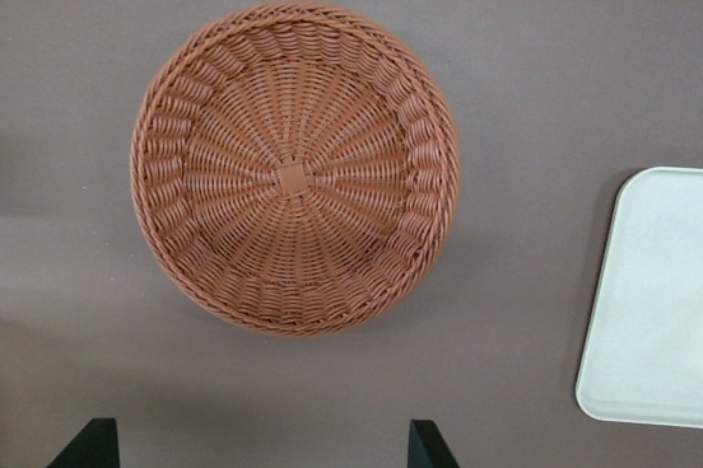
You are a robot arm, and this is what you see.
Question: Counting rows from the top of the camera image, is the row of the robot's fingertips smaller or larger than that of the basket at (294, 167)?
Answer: larger

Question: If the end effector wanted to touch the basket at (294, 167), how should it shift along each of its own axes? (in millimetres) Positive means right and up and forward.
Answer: (+5, +96, +334)

